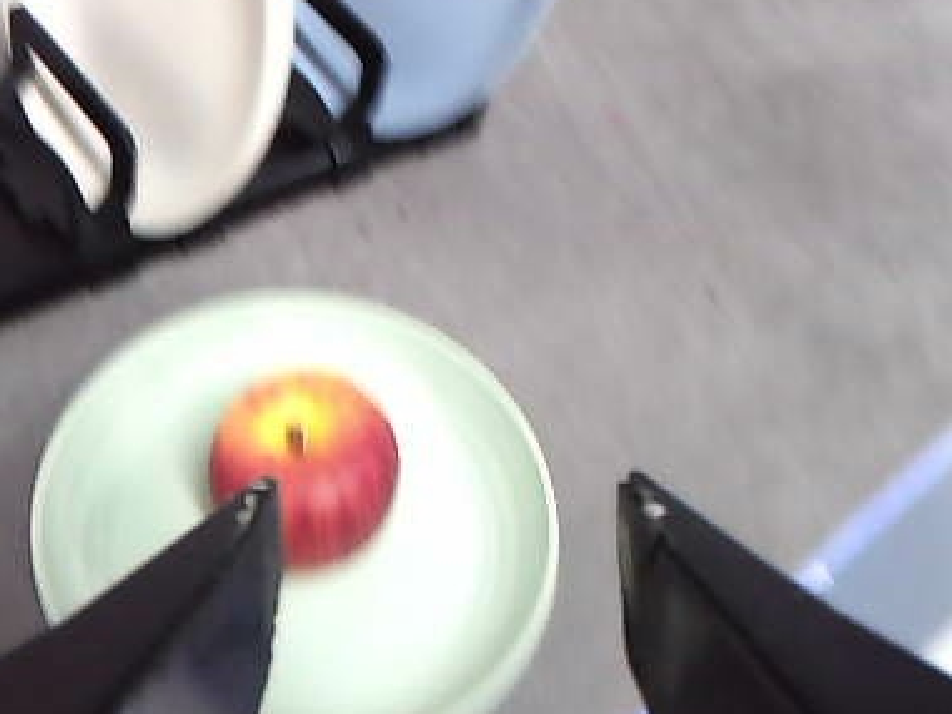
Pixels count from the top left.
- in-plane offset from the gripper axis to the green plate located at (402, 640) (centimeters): left 2 and down 21
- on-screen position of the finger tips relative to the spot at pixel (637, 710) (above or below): above
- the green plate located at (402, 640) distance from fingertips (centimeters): 32
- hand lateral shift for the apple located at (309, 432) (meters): left 0.05
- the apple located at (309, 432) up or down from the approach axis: down
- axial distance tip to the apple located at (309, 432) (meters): 0.25
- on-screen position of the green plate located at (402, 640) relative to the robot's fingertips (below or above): below
